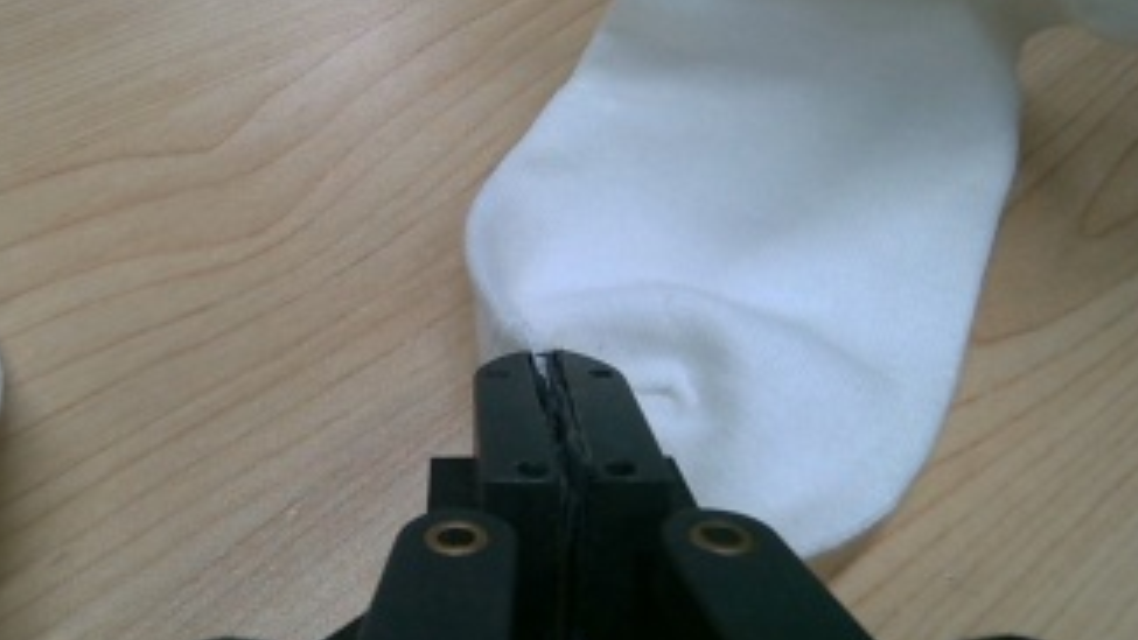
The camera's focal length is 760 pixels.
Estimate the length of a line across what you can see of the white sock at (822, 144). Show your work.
True span ≈ 8.5 cm
Endpoints: (612, 6), (986, 253)
Span in the image = √((986 − 612)² + (253 − 6)²) = 448 px
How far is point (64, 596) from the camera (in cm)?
10.2
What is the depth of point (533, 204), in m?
0.13
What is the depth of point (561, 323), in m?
0.11
